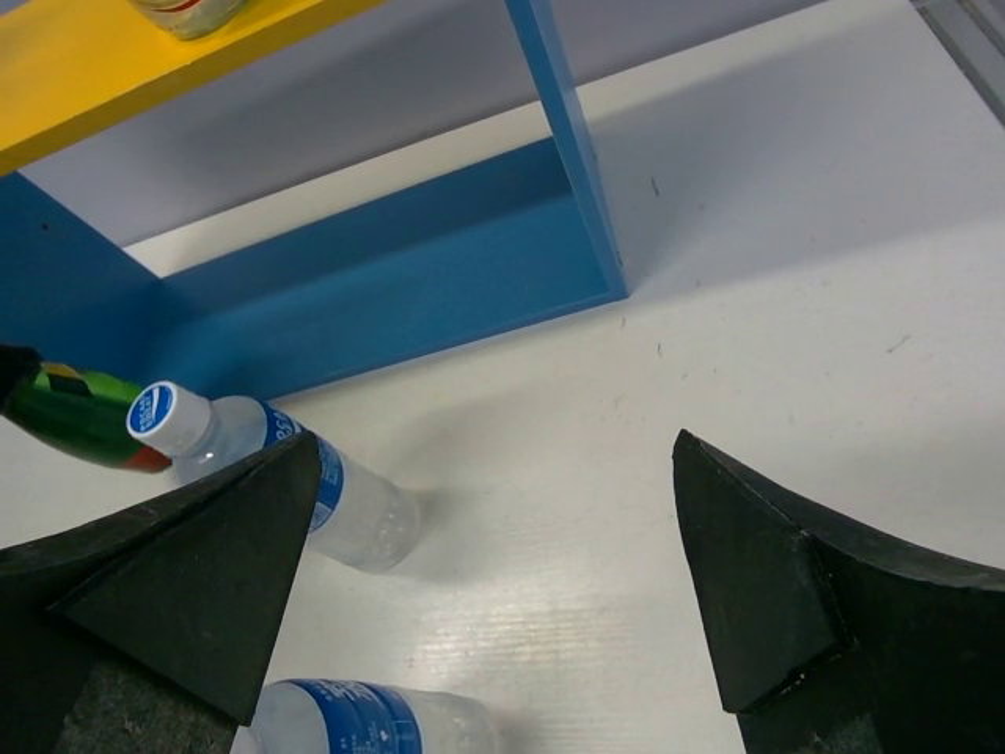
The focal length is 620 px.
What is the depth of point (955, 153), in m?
0.436
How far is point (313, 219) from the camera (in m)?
0.647
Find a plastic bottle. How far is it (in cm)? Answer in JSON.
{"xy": [365, 525], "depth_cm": 38.4}
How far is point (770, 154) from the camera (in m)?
0.490
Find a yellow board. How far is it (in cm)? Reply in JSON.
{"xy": [85, 63], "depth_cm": 34.1}
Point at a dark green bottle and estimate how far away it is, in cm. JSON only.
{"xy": [68, 407], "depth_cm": 43.0}
